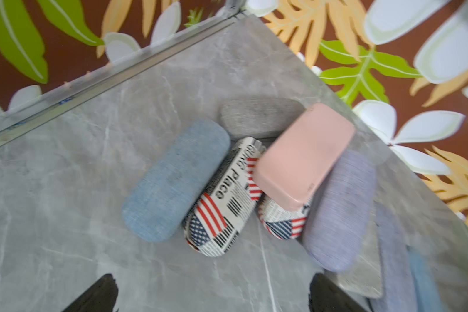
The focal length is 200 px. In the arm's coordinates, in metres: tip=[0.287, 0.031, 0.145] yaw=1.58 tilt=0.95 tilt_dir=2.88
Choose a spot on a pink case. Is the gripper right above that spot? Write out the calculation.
Pink case: at (304, 152)
Where the gripper would land: (167, 278)
Offset right in the image ≈ 0.142 m
Offset up in the image ≈ 0.130 m
Image right, in the arm's axes = (cos(yaw), sin(yaw)) = (cos(1.58), sin(1.58)) = (-0.009, 1.000)
Image up, in the arm's axes = (-sin(yaw), cos(yaw)) = (-1.000, -0.009)
Move = offset right × image right + offset up × image up = 0.142 × (-0.009, 1.000) + 0.130 × (-1.000, -0.009) = (-0.131, 0.141) m
New position = tip + move = (0.287, 0.031) + (-0.131, 0.141) = (0.156, 0.172) m
Length of the move = √((-0.131)² + 0.141²) = 0.192 m
Lined up (within 0.02 m)? 0.192 ≥ 0.02, so no
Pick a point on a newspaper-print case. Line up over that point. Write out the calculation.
Newspaper-print case: at (221, 207)
Where the gripper would land: (167, 278)
Offset right in the image ≈ 0.048 m
Offset up in the image ≈ 0.067 m
Image right, in the arm's axes = (cos(yaw), sin(yaw)) = (cos(1.58), sin(1.58)) = (-0.009, 1.000)
Image up, in the arm's axes = (-sin(yaw), cos(yaw)) = (-1.000, -0.009)
Move = offset right × image right + offset up × image up = 0.048 × (-0.009, 1.000) + 0.067 × (-1.000, -0.009) = (-0.067, 0.047) m
New position = tip + move = (0.287, 0.031) + (-0.067, 0.047) = (0.220, 0.078) m
Length of the move = √((-0.067)² + 0.047²) = 0.082 m
Lined up before the move (within 0.02 m)? 0.082 ≥ 0.02, so no
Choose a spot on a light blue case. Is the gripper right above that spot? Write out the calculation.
Light blue case: at (176, 180)
Where the gripper would land: (167, 278)
Offset right in the image ≈ -0.006 m (measured parallel to the ground, though from here the point appears right of the landing spot)
Offset up in the image ≈ 0.089 m
Image right, in the arm's axes = (cos(yaw), sin(yaw)) = (cos(1.58), sin(1.58)) = (-0.009, 1.000)
Image up, in the arm's axes = (-sin(yaw), cos(yaw)) = (-1.000, -0.009)
Move = offset right × image right + offset up × image up = -0.006 × (-0.009, 1.000) + 0.089 × (-1.000, -0.009) = (-0.089, -0.007) m
New position = tip + move = (0.287, 0.031) + (-0.089, -0.007) = (0.198, 0.024) m
Length of the move = √((-0.089)² + (-0.007)²) = 0.089 m
Lined up (within 0.02 m)? 0.089 ≥ 0.02, so no
